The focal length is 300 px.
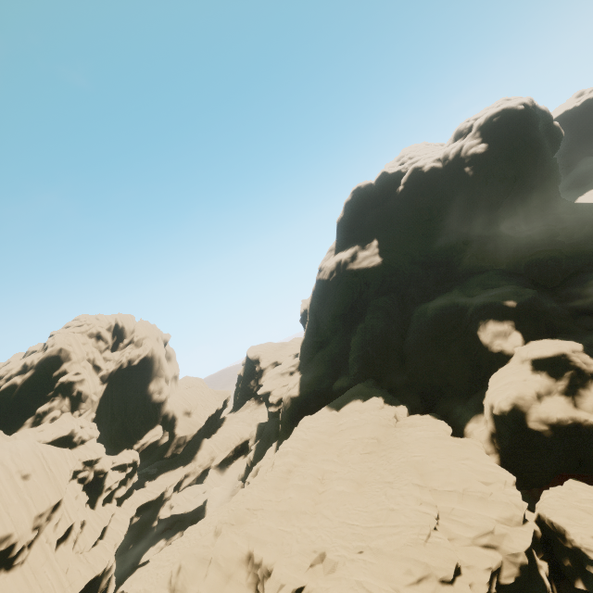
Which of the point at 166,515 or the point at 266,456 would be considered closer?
the point at 266,456

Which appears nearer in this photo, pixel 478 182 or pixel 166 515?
pixel 478 182

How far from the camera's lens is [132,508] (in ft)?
180

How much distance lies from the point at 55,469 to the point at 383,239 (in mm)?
56987

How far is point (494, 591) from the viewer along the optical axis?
15.6 m

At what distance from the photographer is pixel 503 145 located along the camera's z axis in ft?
133

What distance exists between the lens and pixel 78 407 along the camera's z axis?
52.3 meters

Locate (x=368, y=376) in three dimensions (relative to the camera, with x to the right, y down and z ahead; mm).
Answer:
(9975, 11133, 41188)

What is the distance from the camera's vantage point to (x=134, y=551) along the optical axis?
185ft

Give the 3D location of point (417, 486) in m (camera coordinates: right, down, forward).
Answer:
(8.59, 13.53, 21.06)

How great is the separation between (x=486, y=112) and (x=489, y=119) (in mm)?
4092

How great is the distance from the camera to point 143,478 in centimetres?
6706

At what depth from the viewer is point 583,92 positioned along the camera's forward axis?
222 ft

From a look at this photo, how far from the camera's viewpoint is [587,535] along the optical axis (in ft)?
53.1

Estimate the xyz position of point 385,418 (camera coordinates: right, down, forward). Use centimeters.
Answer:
(907, 1236, 3008)

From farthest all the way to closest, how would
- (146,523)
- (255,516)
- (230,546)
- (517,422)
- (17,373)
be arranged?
(146,523) → (17,373) → (255,516) → (230,546) → (517,422)

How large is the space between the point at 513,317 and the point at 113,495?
223 feet

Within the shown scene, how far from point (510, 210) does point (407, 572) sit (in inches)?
1674

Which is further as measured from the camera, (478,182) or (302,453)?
(478,182)

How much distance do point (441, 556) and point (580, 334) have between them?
24124mm

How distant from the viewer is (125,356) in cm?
6209

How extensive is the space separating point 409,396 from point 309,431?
12.6 m

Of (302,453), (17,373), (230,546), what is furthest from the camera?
(17,373)
